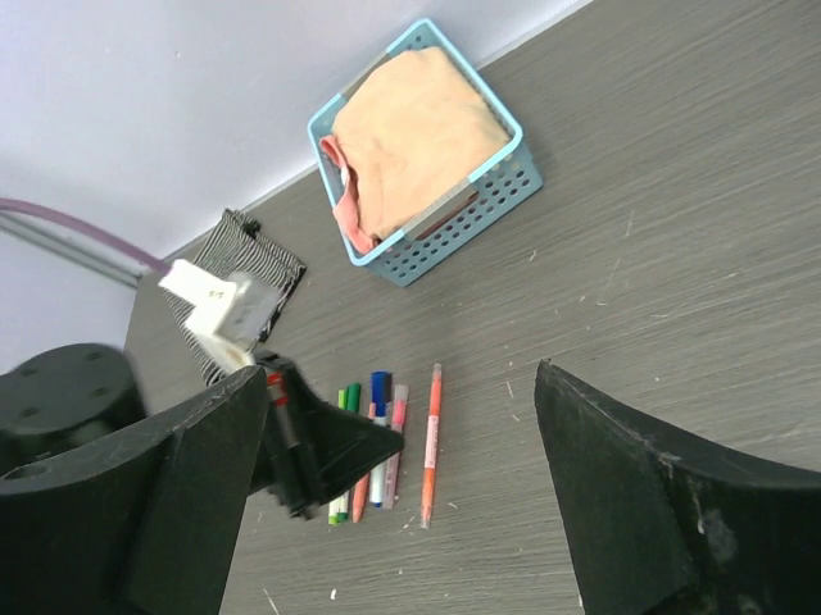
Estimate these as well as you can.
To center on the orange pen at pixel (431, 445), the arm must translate right.
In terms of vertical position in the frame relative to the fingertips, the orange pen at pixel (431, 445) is further down.
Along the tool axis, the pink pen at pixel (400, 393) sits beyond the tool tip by 185mm.
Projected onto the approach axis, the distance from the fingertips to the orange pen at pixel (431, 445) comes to 126mm.
